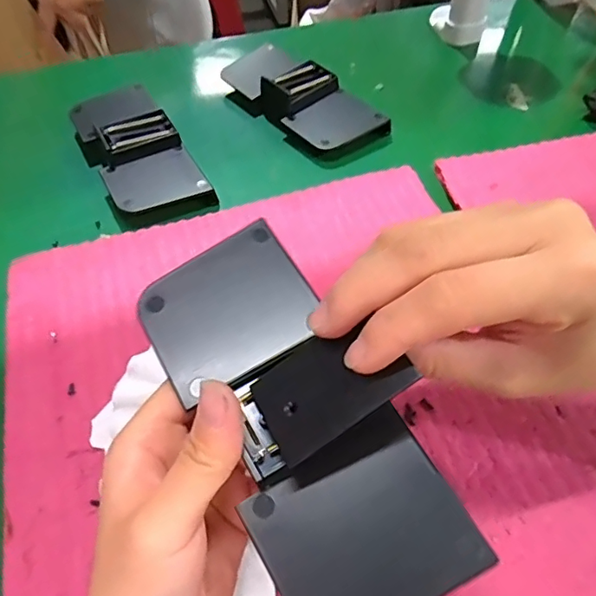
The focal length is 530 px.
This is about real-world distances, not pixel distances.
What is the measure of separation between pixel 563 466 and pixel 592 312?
0.517 ft

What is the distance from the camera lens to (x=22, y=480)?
283 mm

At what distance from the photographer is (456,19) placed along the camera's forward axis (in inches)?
21.31

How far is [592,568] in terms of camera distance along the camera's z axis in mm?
255

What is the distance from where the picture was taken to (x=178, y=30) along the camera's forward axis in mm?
886

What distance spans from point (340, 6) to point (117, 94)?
4.559 ft

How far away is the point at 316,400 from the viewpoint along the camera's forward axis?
19.1cm

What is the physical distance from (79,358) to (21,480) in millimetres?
77

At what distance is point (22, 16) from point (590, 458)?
0.768 meters

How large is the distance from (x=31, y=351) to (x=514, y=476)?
29.1 centimetres

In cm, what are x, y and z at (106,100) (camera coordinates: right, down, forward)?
(-17.0, -17.5, 47.0)

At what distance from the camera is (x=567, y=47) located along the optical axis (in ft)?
1.922

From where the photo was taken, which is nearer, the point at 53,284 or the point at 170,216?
the point at 53,284

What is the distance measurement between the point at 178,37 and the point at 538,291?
89.6 cm

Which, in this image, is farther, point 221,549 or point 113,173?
point 113,173

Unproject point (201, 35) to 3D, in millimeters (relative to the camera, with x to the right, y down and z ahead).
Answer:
(-168, -459, 924)

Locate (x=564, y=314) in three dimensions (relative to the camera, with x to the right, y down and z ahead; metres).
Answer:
(0.082, 0.005, 0.163)

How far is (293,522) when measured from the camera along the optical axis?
19.2cm

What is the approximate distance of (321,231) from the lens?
0.392 meters

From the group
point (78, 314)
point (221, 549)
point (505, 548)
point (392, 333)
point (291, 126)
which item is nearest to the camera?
point (392, 333)

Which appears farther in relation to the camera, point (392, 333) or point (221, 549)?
point (221, 549)

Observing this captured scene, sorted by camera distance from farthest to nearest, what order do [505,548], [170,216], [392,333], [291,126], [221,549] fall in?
[291,126]
[170,216]
[505,548]
[221,549]
[392,333]

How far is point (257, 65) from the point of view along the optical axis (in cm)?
50.5
